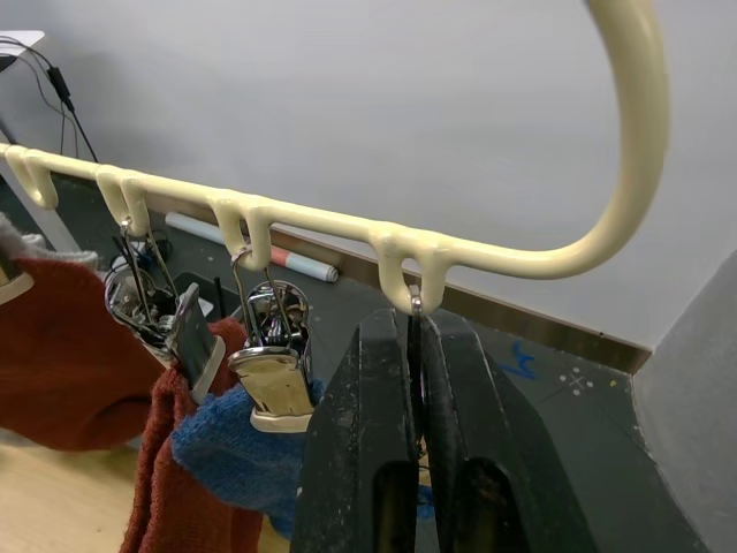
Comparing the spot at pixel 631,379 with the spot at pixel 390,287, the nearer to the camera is the spot at pixel 390,287.
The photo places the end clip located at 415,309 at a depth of 0.088 meters.
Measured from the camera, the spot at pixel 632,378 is 0.992 meters away.
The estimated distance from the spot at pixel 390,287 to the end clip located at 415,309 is 0.007 meters.
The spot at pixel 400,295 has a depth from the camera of 0.091 meters.
